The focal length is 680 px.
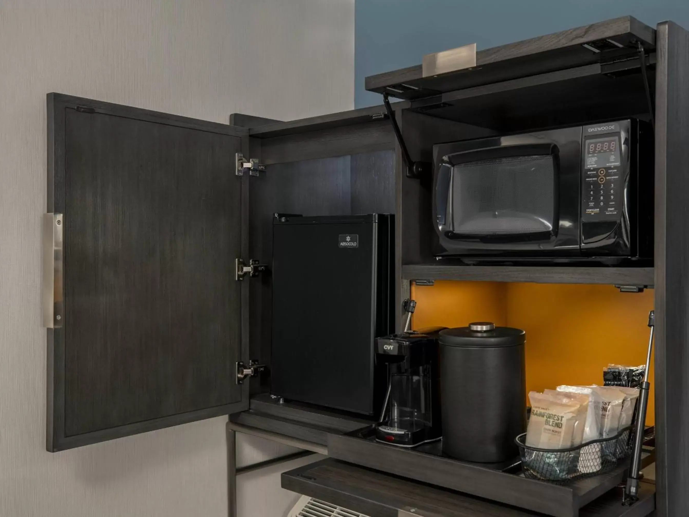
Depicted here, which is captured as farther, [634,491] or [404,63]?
[404,63]

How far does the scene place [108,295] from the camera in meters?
1.84

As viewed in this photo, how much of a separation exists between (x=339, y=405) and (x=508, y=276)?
69cm

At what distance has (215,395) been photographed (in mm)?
2118

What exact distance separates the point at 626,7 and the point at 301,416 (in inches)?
59.7

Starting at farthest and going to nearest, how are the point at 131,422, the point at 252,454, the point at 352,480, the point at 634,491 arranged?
the point at 252,454, the point at 131,422, the point at 352,480, the point at 634,491

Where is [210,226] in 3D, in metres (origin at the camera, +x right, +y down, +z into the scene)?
(-0.41, -0.10, 2.09)

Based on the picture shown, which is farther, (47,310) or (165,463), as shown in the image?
(165,463)

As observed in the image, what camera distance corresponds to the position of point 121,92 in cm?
207

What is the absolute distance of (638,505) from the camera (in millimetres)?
1268

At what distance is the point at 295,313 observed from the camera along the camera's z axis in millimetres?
2065

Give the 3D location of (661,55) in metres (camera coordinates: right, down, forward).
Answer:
(0.59, -0.38, 1.28)

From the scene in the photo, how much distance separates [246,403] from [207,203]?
25.9 inches

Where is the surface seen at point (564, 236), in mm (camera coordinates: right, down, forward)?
(457, -46, 1411)

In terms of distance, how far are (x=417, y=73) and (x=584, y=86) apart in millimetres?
371

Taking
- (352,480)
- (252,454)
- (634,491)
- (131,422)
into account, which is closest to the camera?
(634,491)

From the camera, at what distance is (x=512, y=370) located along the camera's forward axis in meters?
1.41

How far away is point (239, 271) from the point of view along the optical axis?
217 cm

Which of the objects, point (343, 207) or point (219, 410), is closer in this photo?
point (219, 410)

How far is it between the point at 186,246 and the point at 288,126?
49cm

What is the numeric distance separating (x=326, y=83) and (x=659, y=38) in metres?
1.64

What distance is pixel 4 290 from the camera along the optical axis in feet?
6.04

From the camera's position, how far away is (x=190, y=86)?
225cm
